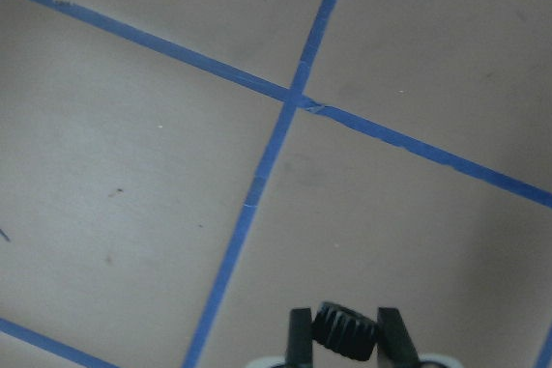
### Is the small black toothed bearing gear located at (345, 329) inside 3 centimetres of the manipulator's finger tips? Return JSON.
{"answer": true}

